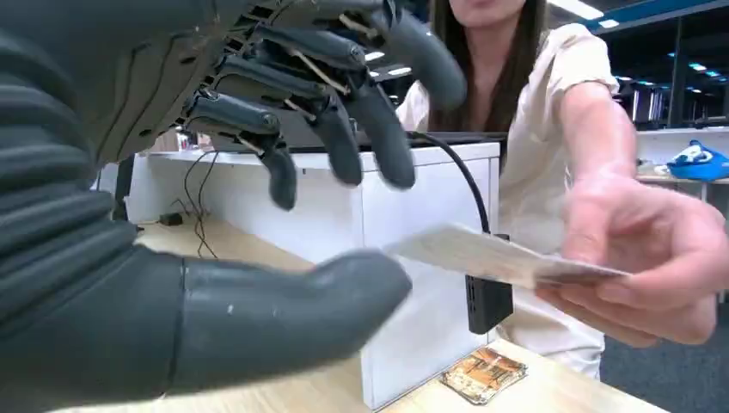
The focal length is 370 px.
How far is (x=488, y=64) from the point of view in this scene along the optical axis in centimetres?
58.2

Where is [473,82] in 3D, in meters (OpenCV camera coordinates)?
(0.162, -0.213, 0.601)

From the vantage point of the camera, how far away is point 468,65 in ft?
1.970

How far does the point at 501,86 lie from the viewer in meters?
0.586

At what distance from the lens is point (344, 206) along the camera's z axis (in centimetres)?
69.2

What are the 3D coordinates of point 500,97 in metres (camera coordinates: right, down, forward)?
(0.203, -0.185, 0.590)

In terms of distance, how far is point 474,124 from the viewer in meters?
0.615

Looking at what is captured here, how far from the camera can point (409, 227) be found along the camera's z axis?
0.357 metres

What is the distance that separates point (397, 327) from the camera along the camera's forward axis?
1.199ft

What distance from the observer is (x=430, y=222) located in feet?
1.225

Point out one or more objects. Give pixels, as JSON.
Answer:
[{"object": "card", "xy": [508, 259]}]
